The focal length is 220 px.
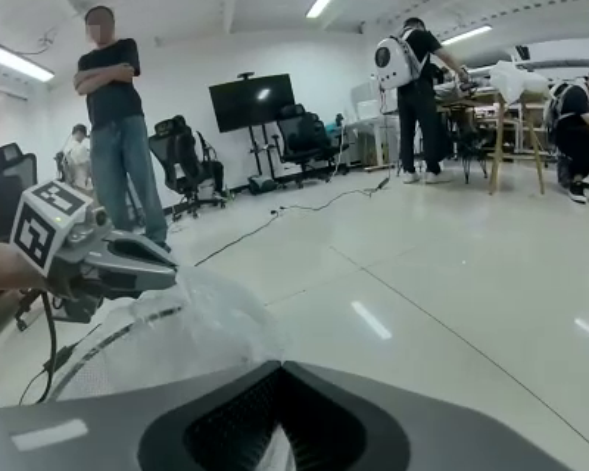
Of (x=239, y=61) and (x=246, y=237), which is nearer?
(x=246, y=237)

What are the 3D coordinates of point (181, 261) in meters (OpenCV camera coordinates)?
(-0.640, 0.138, 1.169)

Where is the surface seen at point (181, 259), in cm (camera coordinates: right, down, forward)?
(-65.6, 13.3, 119.8)

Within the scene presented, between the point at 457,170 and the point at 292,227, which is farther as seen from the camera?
the point at 457,170

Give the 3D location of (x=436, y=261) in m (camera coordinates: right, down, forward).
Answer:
(0.496, 0.081, 0.701)

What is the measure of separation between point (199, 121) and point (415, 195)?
3309 millimetres

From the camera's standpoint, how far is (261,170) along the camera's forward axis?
142.21 inches

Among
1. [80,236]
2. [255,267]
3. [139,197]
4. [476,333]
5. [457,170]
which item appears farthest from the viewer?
[457,170]

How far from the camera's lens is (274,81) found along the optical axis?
10.066 ft

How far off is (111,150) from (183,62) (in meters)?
2.990

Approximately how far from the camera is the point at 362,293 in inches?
24.37

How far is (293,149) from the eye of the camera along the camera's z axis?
3166 mm

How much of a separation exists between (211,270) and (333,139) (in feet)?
11.325

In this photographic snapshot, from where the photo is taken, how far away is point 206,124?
328.4 cm

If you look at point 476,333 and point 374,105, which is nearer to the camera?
point 476,333

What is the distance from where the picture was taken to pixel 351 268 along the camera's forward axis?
2.514 ft

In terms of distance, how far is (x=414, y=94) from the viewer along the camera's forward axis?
1635 millimetres

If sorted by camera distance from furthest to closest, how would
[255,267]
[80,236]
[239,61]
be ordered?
[239,61], [255,267], [80,236]

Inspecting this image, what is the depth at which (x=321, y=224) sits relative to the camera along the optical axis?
1306mm

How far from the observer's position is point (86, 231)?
0.195 m

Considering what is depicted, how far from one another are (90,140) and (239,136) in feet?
8.641

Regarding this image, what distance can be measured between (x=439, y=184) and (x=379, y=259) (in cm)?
154.0

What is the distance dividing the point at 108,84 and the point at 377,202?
1.969 meters
